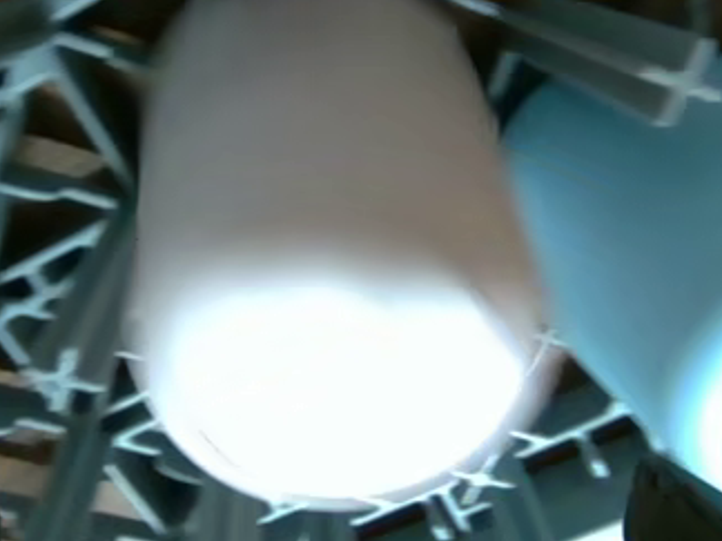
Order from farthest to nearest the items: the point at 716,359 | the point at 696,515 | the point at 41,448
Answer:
the point at 41,448
the point at 716,359
the point at 696,515

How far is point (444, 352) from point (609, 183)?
0.053 m

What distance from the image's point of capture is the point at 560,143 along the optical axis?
14.5 centimetres

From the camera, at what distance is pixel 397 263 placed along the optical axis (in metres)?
0.096

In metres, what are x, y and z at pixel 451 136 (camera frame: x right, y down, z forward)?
(0.014, -0.021, 0.116)

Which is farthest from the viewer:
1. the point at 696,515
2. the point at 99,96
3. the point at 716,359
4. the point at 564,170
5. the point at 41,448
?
the point at 41,448

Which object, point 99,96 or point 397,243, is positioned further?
point 99,96

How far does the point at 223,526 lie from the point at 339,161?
0.085 metres

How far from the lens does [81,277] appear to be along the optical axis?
0.145 metres

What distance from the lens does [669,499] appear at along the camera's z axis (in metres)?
0.091

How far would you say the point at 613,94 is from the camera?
0.124 m

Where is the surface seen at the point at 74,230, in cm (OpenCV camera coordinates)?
(-7.7, -1.1, 19.0)

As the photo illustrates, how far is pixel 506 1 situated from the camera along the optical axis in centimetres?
18.2

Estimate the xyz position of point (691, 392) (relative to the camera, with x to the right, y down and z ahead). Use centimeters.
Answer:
(4.8, 1.8, 10.7)

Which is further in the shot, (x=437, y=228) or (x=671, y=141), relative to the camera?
(x=671, y=141)

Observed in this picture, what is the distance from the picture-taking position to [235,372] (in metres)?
0.098

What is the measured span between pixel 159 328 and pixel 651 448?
19.3cm

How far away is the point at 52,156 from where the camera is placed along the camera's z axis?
18.5 cm

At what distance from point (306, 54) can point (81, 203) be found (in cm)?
9.5

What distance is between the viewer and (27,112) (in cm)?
17.9

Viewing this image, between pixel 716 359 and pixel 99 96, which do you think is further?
pixel 99 96

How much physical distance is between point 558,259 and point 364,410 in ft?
0.191

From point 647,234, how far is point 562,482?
0.151 m
